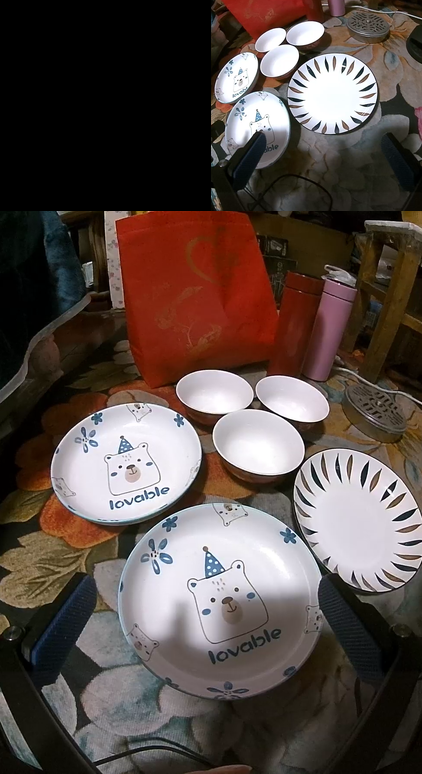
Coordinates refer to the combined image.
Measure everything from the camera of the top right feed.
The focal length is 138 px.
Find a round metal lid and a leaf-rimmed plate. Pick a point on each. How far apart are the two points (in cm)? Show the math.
Round metal lid: pixel (367, 27), depth ≈ 36.4 cm
Leaf-rimmed plate: pixel (332, 93), depth ≈ 32.5 cm
Offset across the image ≈ 23.2 cm
Depth offset = 36.4 - 32.5 = 3.9 cm
Distance = √(offset across the image² + depth offset²) = √(23.2² + 3.9²) = 23.5 cm
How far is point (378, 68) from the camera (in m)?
0.339
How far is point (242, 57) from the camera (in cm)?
41.1
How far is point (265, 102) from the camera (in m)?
0.330
